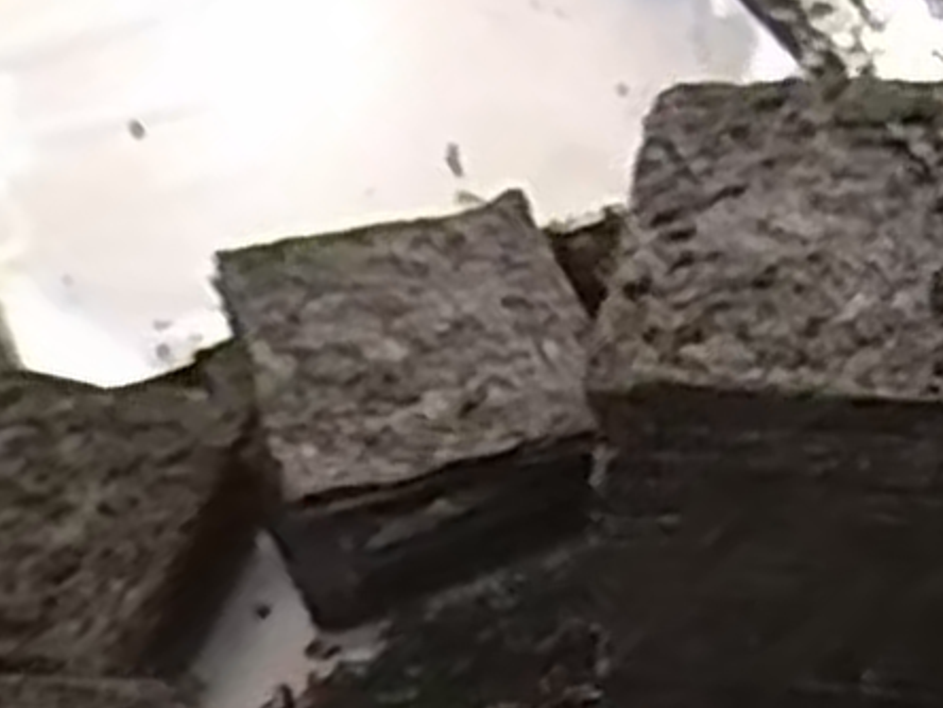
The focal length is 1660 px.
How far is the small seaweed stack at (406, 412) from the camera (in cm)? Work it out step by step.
Edge pixels: (384, 223), (465, 579)
True size ≈ 20.2 cm
Size in pixels = √((465 − 384)² + (579 − 223)²) = 365 px
Distance = focal length × true size / size in pixels = 1660 × 20.2 / 365 = 91.9 cm
